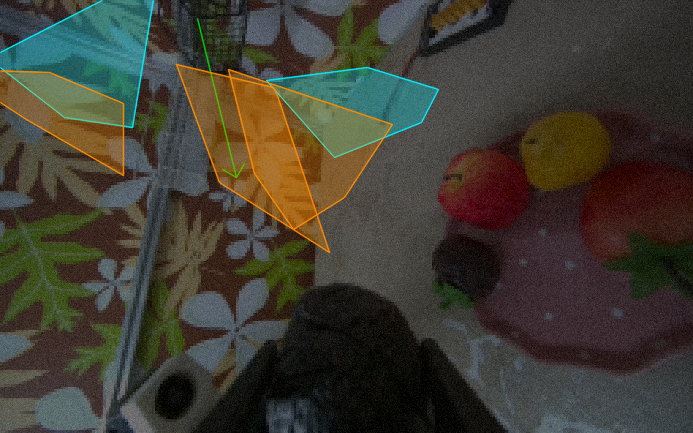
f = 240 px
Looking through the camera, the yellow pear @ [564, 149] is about 175 mm away.
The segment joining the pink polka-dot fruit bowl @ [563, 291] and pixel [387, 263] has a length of 249 mm.
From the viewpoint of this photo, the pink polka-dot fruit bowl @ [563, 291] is 202 mm away.
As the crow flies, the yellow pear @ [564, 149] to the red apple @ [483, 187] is 56 mm.
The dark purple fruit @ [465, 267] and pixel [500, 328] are 68 mm apart.
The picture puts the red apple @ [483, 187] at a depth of 208 mm.
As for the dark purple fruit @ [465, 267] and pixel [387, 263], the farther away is pixel [387, 263].
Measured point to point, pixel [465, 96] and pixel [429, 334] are 302 mm apart.
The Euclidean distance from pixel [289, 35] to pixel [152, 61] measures 373 mm.
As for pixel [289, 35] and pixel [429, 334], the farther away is pixel [289, 35].
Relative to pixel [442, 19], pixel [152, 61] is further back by 260 mm.
